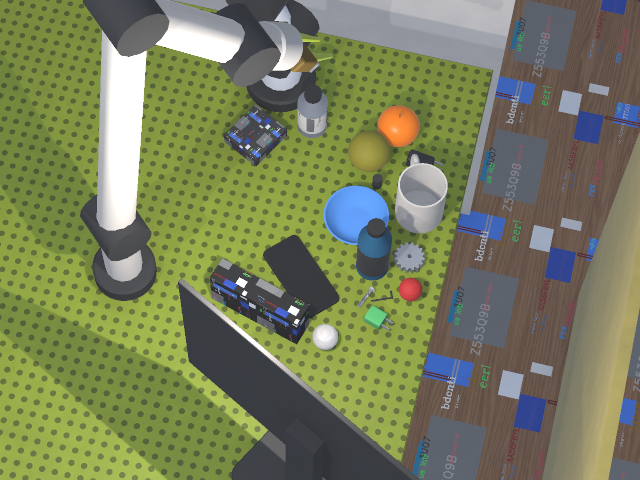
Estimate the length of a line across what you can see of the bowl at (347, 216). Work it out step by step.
True span ≈ 10.8 cm
Opposite edges: (328, 229), (380, 197)
Span in pixels = √((380 − 328)² + (229 − 197)²) = 61 px
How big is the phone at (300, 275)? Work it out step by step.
True span ≈ 14.2 cm
Opposite edges: (278, 243), (323, 309)
Span in pixels = √((323 − 278)² + (309 − 243)²) = 80 px
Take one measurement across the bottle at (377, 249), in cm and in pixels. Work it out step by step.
True span ≈ 5.4 cm
Opposite edges: (357, 247), (390, 251)
Span in pixels = √((390 − 357)² + (251 − 247)²) = 33 px
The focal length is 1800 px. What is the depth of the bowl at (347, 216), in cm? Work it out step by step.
Depth = focal length × true span ÷ span in pixels = 1800 × 10.8 ÷ 61 = 318.7 cm
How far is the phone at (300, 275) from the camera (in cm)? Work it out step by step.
Depth = focal length × true span ÷ span in pixels = 1800 × 14.2 ÷ 80 = 319.5 cm
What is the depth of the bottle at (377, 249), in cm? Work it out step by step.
Depth = focal length × true span ÷ span in pixels = 1800 × 5.4 ÷ 33 = 294.5 cm
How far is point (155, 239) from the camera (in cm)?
307.2
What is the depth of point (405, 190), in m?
3.097
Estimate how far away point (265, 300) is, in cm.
293.0
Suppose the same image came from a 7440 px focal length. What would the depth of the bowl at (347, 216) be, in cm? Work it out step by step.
Depth = focal length × true span ÷ span in pixels = 7440 × 10.8 ÷ 61 = 1317.2 cm
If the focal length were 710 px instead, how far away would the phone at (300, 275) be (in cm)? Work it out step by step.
Depth = focal length × true span ÷ span in pixels = 710 × 14.2 ÷ 80 = 126.0 cm
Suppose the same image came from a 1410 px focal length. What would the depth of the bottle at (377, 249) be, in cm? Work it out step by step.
Depth = focal length × true span ÷ span in pixels = 1410 × 5.4 ÷ 33 = 230.7 cm
